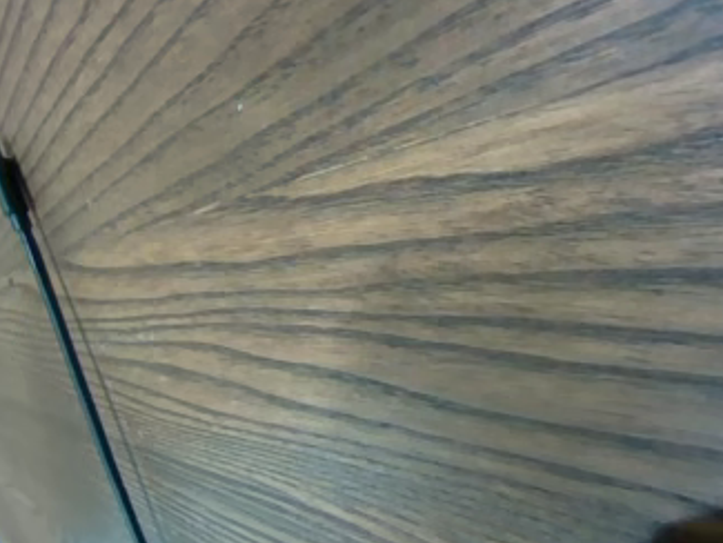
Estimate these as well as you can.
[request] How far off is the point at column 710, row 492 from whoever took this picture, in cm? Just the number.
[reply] 8.9
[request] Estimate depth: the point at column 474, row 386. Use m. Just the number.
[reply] 0.113
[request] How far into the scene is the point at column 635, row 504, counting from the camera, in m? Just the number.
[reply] 0.098
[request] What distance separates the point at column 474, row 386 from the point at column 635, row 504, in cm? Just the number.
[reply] 2.7
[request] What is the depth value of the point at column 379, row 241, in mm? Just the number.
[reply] 118
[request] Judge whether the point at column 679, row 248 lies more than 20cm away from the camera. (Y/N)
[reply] N
